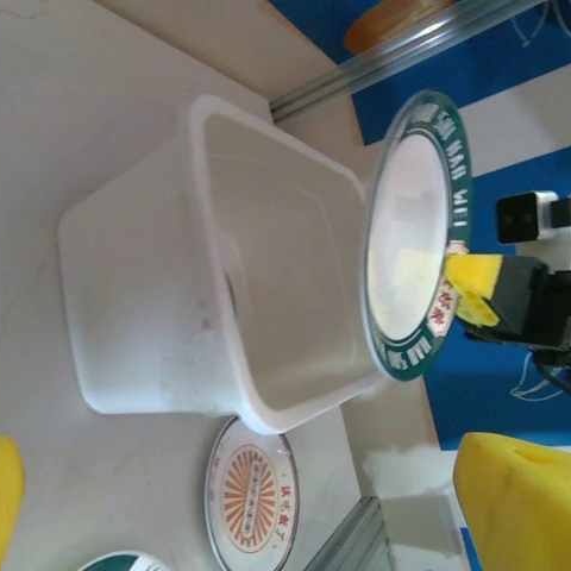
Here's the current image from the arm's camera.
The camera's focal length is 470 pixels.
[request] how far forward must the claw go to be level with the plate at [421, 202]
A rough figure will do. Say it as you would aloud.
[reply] two hundred forty-nine millimetres
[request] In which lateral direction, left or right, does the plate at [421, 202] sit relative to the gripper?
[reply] right
